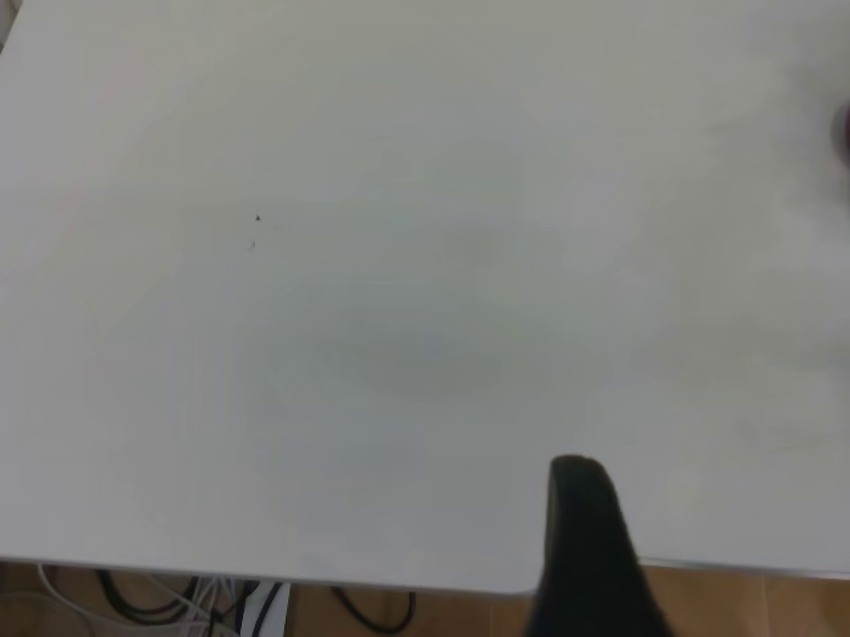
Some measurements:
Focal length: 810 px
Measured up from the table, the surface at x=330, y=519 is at 0.0 inches.
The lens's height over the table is 18.8 inches.
